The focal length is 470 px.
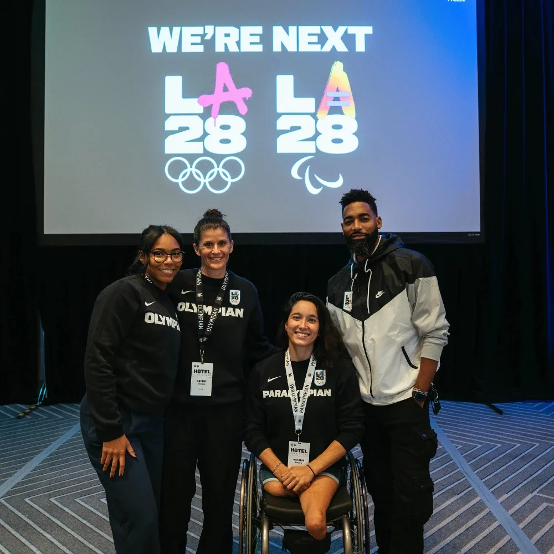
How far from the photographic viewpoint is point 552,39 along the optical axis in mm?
4582

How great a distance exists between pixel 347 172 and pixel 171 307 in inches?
101

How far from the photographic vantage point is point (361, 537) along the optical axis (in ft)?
5.62

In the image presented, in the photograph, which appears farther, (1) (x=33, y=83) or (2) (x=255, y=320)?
(1) (x=33, y=83)

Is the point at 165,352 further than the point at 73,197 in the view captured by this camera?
No

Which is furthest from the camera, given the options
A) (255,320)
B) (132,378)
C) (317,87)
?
(317,87)

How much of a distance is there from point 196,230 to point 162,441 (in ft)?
2.85

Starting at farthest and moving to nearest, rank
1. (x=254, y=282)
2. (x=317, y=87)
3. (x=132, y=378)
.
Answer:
(x=254, y=282) → (x=317, y=87) → (x=132, y=378)

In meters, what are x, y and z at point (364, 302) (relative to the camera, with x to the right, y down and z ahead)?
(0.38, 0.11, 2.04)

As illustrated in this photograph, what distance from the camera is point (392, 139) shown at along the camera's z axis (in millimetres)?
4008

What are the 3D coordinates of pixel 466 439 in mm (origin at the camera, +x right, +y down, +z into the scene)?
(1475, 1268, 3645)

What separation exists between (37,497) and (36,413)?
6.36ft

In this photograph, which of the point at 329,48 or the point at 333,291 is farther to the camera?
the point at 329,48

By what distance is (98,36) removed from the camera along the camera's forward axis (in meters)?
4.02

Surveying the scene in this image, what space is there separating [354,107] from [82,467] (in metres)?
3.49

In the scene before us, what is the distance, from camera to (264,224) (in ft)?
13.2

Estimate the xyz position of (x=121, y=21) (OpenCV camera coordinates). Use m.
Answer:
(-1.34, -2.20, 4.02)

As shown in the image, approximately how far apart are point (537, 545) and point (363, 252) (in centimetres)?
160

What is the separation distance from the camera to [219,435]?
1.90 meters

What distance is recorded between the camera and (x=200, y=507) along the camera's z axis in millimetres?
2633

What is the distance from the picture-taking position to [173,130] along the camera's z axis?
13.1 ft

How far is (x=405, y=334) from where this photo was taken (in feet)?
6.54

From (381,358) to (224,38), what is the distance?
10.7 feet
